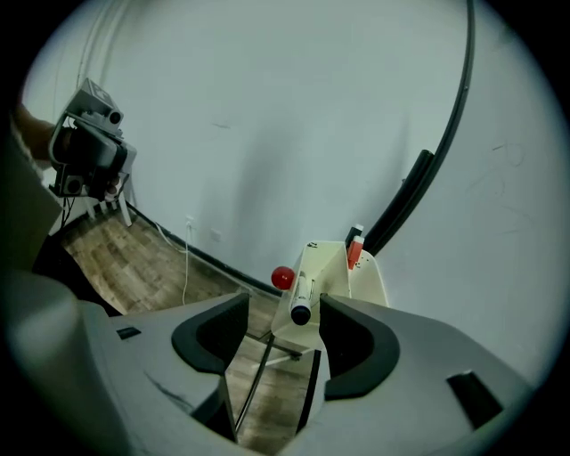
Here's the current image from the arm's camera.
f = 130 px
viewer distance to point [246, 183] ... 65 cm.
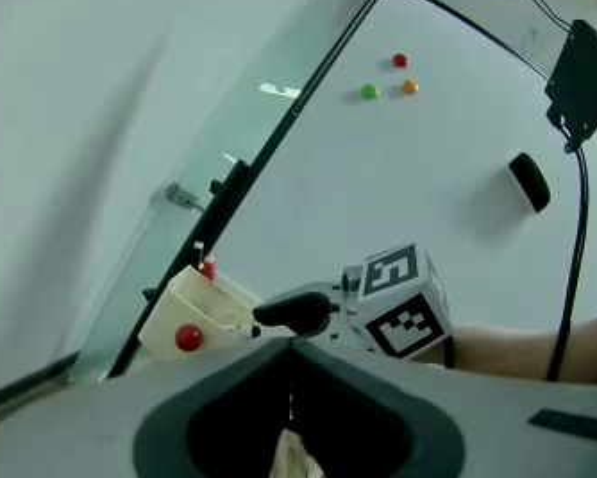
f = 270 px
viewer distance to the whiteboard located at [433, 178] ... 42 cm.
